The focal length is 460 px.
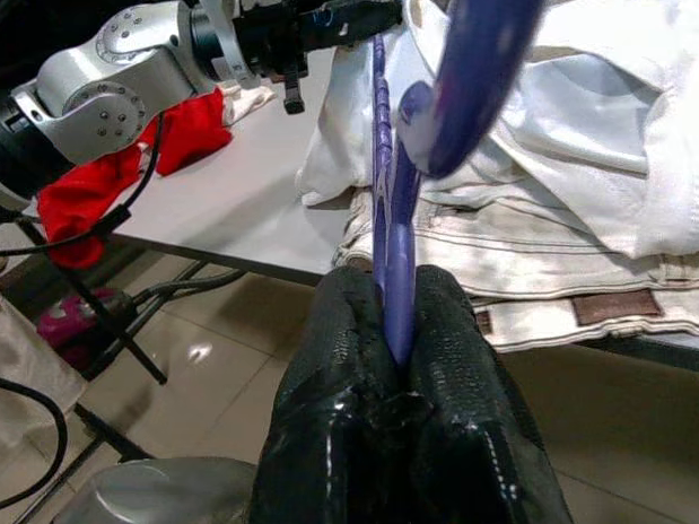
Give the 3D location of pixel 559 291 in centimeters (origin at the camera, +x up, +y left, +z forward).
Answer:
(-1.6, -11.0, 24.0)

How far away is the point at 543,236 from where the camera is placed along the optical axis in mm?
251

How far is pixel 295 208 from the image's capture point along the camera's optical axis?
42.6cm

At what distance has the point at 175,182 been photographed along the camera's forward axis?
1.994ft

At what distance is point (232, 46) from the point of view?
0.285 m

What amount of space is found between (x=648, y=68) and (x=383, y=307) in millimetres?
236

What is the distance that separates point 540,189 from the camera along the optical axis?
0.261 m

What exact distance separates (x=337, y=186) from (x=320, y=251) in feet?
0.198

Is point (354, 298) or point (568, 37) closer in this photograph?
point (354, 298)

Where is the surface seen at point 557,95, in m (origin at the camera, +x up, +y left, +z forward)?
(0.092, -0.115, 0.251)

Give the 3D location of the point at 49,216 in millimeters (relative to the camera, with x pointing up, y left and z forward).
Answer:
(62, 407, 617)

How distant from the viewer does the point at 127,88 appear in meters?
0.283

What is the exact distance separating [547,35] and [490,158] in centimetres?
9.4

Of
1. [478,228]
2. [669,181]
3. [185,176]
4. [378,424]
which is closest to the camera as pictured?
[378,424]

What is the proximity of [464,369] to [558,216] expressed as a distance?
8.57 inches

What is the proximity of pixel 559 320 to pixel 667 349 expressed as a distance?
0.048 meters

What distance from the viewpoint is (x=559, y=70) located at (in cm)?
24.4

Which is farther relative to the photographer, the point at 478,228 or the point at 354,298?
the point at 478,228

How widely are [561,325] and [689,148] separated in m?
0.102

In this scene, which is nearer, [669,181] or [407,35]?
[669,181]

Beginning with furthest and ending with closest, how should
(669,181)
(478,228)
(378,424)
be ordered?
(478,228) → (669,181) → (378,424)

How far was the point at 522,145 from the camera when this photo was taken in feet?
0.863

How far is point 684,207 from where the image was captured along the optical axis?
205 millimetres
